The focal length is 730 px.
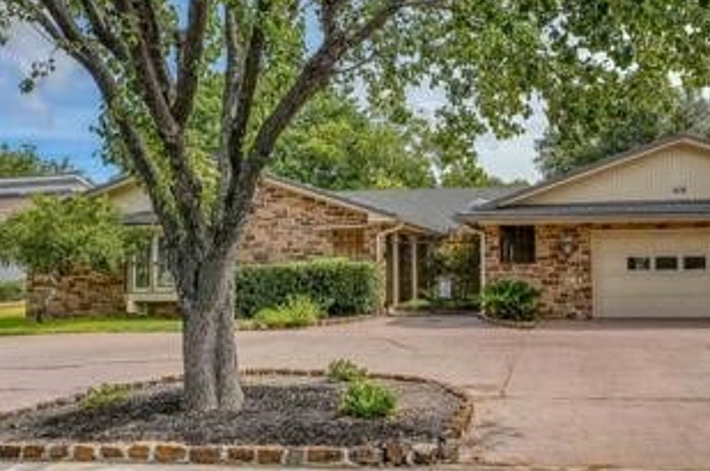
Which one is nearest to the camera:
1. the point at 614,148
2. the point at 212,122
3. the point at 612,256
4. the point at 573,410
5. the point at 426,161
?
the point at 573,410

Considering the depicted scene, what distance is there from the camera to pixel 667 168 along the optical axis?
16.7 metres

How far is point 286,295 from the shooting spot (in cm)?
1874

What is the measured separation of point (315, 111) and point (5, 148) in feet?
143

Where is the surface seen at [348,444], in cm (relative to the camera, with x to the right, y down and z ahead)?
(-3, 171, 611)

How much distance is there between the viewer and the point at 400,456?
5811 mm

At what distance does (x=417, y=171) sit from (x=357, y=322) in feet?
80.2

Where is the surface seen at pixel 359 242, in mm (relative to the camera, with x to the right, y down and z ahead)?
(210, 184, 20231)

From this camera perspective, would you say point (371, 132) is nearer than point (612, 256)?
No

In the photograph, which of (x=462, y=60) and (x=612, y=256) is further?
(x=612, y=256)

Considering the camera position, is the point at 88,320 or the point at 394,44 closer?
the point at 394,44

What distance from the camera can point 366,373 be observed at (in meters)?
9.52

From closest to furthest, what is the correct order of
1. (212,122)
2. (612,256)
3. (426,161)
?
(212,122) → (612,256) → (426,161)

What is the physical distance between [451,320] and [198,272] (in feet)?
35.1

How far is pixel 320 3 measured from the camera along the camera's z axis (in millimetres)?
6902

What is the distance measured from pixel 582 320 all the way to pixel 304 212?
27.0 ft

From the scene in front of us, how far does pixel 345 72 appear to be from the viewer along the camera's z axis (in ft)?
25.9

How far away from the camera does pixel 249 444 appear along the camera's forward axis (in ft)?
20.7

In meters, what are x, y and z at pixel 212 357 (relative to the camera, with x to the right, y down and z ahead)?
(-1.33, 1.19, 7.57)

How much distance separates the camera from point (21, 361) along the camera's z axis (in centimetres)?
1314

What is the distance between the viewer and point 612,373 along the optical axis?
9.39 metres

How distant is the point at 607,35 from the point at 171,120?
4099 mm

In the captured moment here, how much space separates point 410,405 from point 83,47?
15.3 feet
